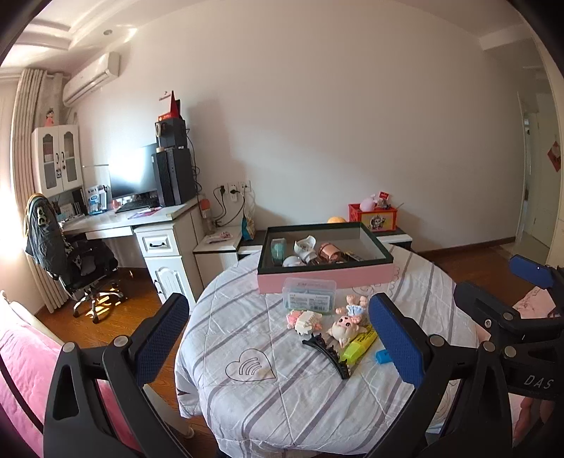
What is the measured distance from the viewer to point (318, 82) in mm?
1328

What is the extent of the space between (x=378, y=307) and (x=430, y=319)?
31.2 cm

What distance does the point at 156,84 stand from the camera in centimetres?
131.3

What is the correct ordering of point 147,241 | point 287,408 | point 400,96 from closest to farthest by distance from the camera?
1. point 287,408
2. point 147,241
3. point 400,96

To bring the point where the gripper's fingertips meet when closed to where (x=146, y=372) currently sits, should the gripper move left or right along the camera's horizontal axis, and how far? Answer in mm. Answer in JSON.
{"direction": "left", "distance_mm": 51}

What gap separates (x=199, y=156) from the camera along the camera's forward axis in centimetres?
152.2

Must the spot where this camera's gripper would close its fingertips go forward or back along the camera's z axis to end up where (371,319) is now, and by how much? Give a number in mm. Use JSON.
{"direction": "back", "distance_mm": 28}

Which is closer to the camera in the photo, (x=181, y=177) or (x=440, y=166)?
(x=181, y=177)

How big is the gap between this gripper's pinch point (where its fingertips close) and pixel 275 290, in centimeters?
31.1

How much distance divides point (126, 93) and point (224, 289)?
2.077 metres

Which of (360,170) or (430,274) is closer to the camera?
(430,274)

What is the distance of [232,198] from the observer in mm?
1610

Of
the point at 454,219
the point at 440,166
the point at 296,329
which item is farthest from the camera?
the point at 454,219

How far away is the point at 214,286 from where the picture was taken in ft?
1.524

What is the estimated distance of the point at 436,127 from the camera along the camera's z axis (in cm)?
136.1

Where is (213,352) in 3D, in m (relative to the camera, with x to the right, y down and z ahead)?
(-0.098, 0.186, 0.288)

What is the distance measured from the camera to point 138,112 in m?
1.390

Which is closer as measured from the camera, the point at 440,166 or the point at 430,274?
the point at 430,274

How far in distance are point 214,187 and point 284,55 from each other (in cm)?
119.7

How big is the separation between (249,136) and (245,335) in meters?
1.452

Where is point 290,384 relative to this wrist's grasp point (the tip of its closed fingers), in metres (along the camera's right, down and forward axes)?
(0.017, 0.162, 0.098)

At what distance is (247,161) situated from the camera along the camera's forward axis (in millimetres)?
1536

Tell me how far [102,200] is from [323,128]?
211.3 cm

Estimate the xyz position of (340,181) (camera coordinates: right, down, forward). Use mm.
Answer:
(481, -383, 1565)

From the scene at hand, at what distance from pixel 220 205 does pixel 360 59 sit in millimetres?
1661

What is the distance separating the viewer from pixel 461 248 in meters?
1.715

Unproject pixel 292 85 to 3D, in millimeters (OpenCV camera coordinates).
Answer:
(116, -1085, 1342)
